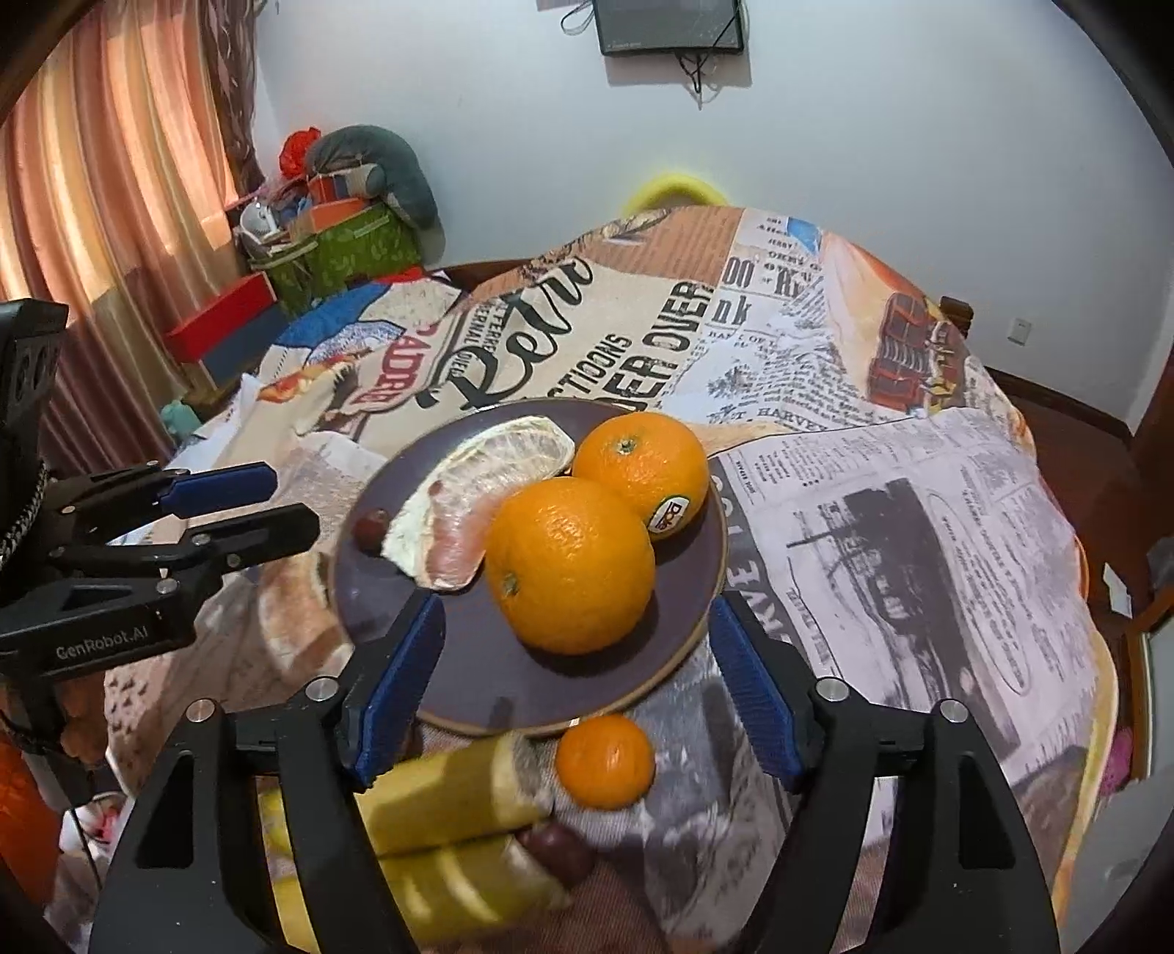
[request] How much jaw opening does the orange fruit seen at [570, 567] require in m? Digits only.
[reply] 0.060
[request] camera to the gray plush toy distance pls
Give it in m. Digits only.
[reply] 1.222
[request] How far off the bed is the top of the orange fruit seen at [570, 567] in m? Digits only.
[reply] 0.058
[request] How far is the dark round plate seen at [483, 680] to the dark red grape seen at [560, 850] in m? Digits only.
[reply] 0.078
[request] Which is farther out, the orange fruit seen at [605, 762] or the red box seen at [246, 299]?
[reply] red box
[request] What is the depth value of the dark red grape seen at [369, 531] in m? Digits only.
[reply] 0.213
